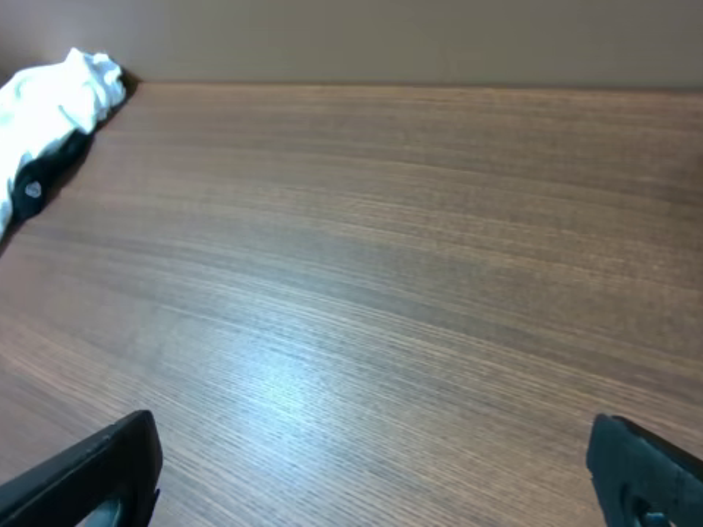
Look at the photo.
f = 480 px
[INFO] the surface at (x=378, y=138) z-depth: 0.434 m
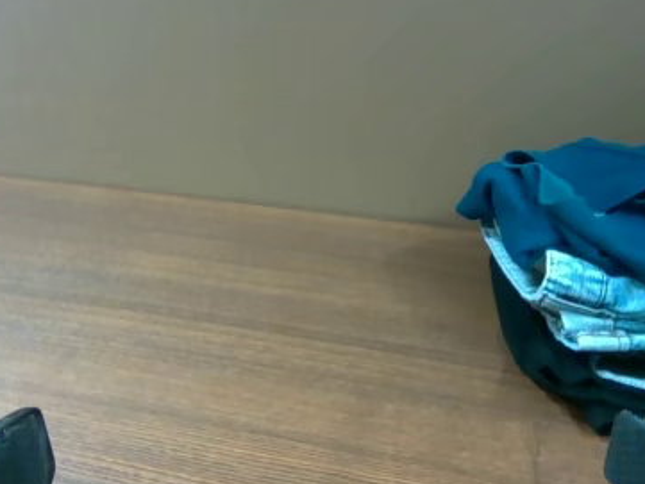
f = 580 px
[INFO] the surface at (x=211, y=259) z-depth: 0.541 m
